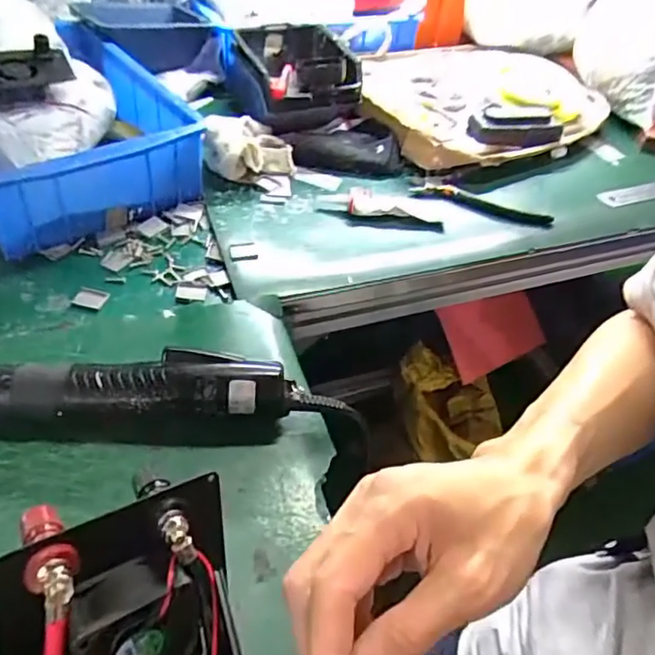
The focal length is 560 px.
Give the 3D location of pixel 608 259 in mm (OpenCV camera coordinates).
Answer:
(294, -72, 589)

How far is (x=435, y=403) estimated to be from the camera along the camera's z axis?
1.187m

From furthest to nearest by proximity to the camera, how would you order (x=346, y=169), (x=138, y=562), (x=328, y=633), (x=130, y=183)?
1. (x=346, y=169)
2. (x=130, y=183)
3. (x=138, y=562)
4. (x=328, y=633)

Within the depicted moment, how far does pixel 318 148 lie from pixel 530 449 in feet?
1.355

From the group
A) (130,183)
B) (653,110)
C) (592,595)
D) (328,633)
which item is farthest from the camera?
(653,110)

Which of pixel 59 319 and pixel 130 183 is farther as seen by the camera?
pixel 130 183

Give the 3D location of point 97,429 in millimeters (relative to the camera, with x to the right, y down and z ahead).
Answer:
(-144, 63, 355)

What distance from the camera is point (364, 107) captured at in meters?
0.626

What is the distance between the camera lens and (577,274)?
1.948ft

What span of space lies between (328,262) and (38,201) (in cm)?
24.2

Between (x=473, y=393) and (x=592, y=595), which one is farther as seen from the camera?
(x=473, y=393)

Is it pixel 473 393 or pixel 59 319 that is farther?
pixel 473 393

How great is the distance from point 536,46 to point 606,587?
0.676 meters

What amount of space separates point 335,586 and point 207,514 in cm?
7.1

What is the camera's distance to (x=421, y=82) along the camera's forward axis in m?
0.695

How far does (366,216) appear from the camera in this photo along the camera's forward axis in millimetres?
540

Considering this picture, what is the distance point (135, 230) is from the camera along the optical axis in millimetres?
499

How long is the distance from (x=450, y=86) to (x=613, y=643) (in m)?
0.602

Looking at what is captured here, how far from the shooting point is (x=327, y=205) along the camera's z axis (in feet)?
1.807

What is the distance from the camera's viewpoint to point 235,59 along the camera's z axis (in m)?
0.621

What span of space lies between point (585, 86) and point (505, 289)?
1.098 ft

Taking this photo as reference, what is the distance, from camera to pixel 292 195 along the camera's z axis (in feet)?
1.830

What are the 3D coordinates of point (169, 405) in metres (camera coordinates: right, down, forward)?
(-0.099, 0.048, 0.353)
